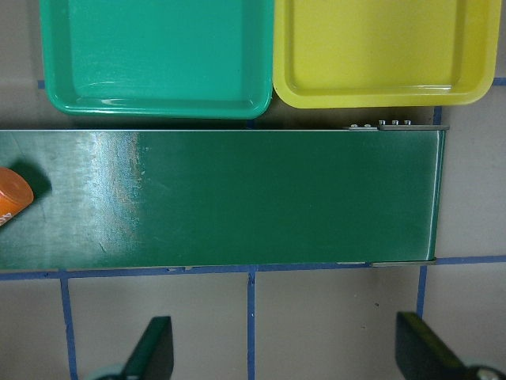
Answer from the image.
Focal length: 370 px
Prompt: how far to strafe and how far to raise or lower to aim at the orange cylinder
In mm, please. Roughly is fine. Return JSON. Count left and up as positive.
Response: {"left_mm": 249, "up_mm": 31}

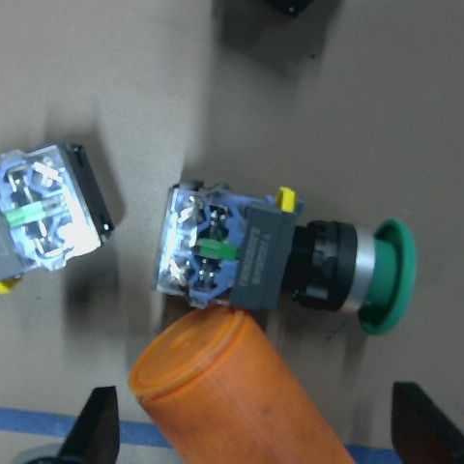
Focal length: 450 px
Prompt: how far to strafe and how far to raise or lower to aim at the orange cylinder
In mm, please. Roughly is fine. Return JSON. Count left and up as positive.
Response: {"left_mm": 12, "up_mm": 16}

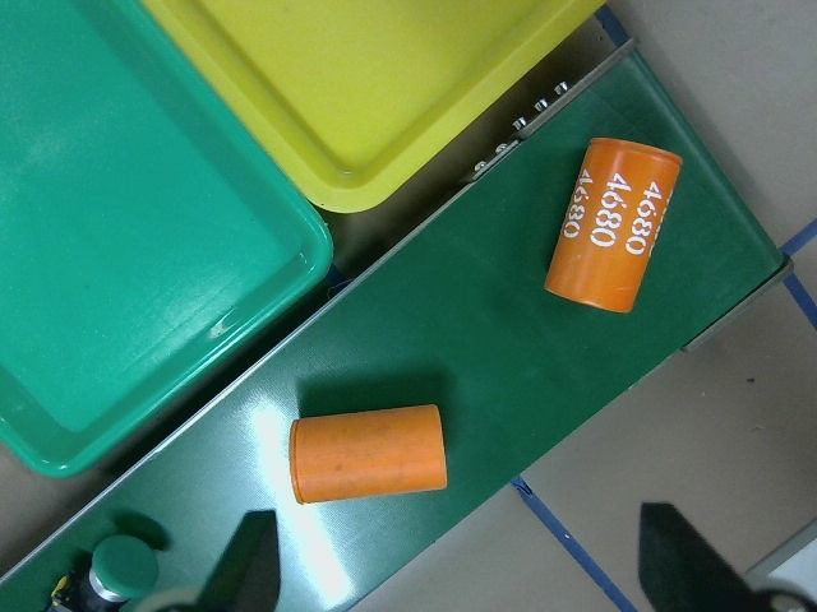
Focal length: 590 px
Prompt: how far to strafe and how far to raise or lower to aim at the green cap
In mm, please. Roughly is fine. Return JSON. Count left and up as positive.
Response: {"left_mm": 178, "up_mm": -110}

